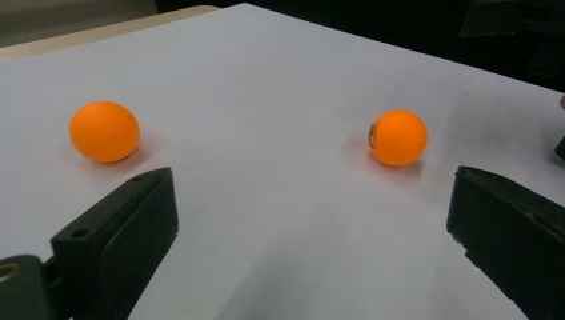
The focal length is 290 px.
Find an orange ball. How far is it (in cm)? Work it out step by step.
Pixel: (103, 126)
Edge pixels: (104, 102), (104, 162)
Span in the image = 162 − 102 = 60 px
Actual span ≈ 3.8 cm
Depth = focal length × actual span / span in the image = 290 × 3.8 / 60 = 18.4 cm
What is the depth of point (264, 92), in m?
0.279
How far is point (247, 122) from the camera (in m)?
0.240
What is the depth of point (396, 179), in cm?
20.5
